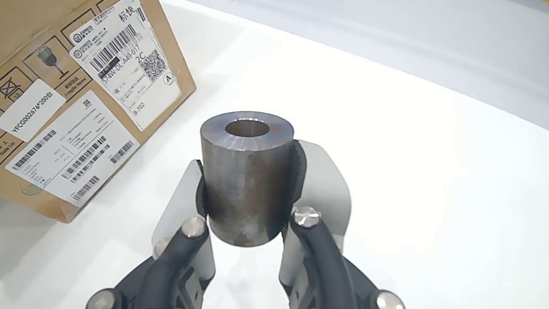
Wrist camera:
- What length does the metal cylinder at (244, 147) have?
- Somewhere around 2.2 inches.
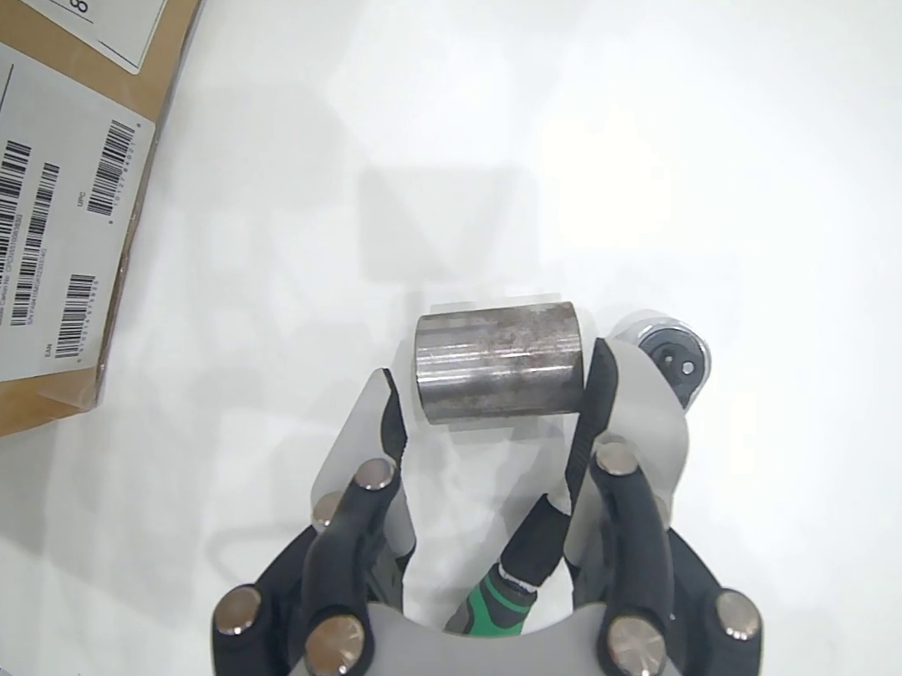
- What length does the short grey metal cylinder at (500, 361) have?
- Somewhere around 2.0 inches.
